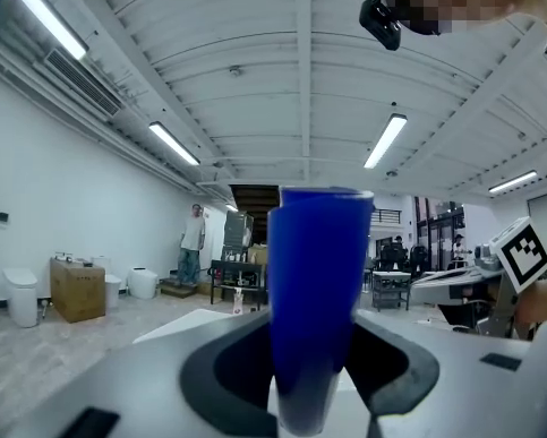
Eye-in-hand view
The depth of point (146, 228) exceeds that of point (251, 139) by 0.61 metres.
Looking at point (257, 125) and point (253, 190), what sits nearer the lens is point (257, 125).
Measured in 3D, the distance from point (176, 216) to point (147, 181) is 1.19 metres.
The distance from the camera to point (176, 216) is 4.26 metres.
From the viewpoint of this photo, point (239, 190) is 4.48 metres away.
